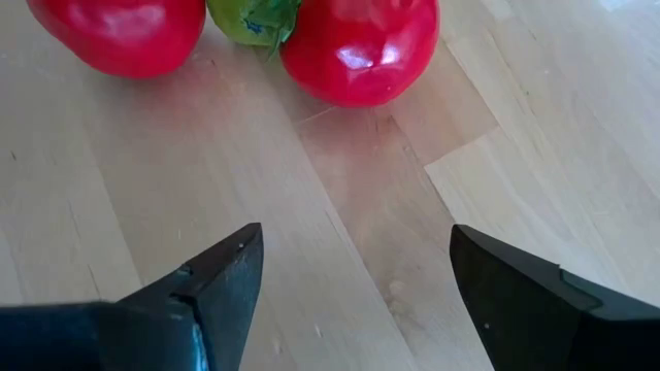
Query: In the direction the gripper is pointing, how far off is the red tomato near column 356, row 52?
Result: 4.3 centimetres more.
